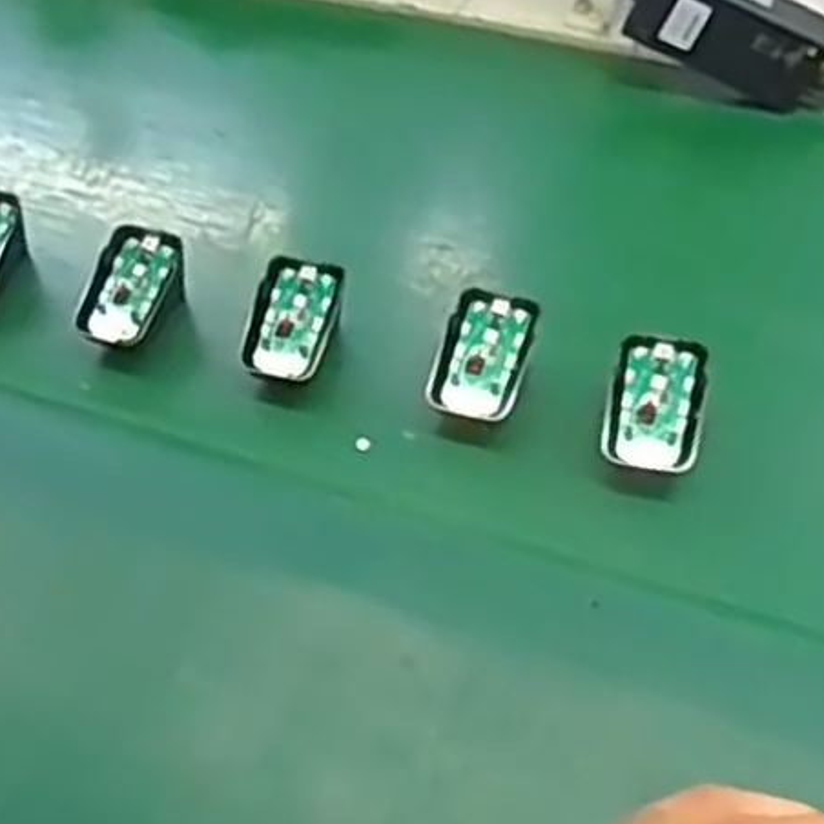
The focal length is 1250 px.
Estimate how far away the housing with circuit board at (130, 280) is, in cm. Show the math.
Endpoints: (157, 230), (110, 348)
Real size ≈ 6.9 cm
Size in pixels = √((157 − 110)² + (348 − 230)²) = 127 px
Distance from the camera = focal length × real size / size in pixels = 1250 × 6.9 / 127 = 67.9 cm
